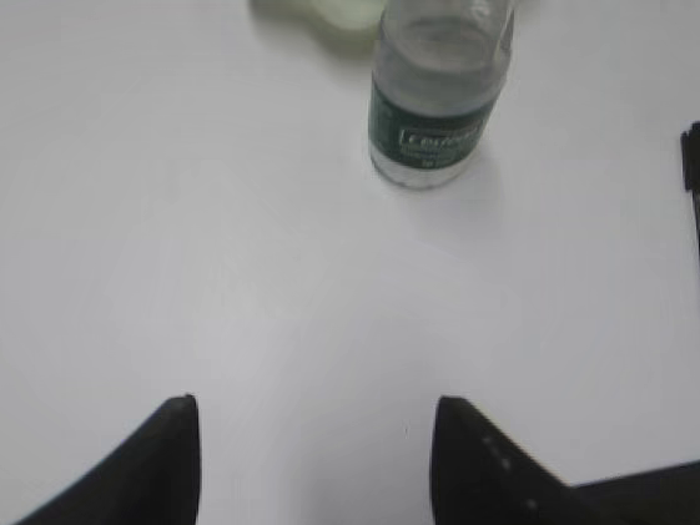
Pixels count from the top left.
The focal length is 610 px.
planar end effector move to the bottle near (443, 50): Right 5.5cm; up 6.9cm.
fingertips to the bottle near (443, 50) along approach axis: 16.8cm.
